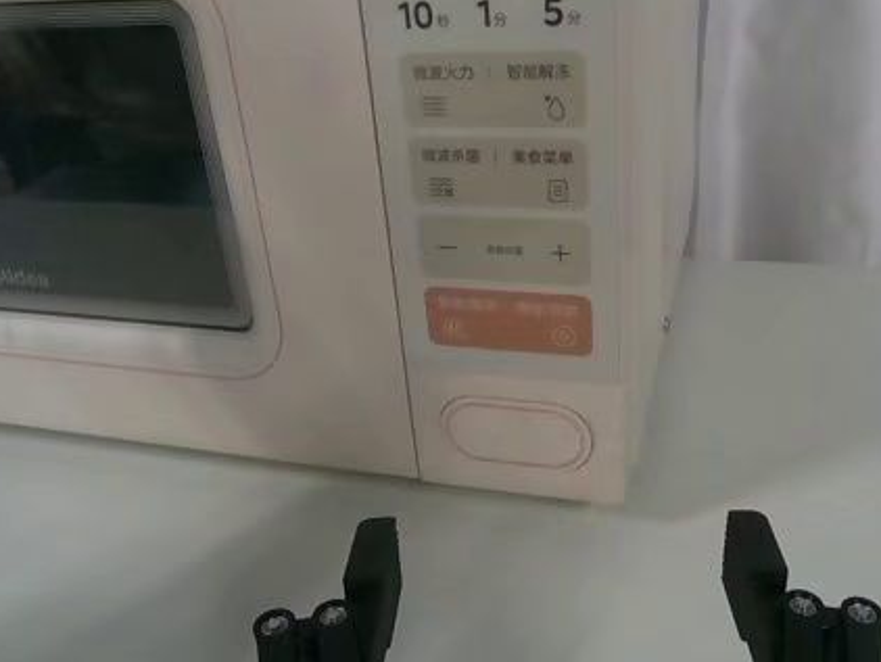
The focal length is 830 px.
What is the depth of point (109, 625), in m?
0.281
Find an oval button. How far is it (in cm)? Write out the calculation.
Position in the image: (518, 433)
Opposite edges: (444, 424), (591, 440)
Apparent size = √((591 - 444)² + (440 - 424)²) = 148 px
Physical size ≈ 5.6 cm
Depth = focal length · physical size / apparent size = 830 · 5.6 / 148 = 31.4 cm
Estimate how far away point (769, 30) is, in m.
0.557
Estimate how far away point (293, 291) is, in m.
0.303
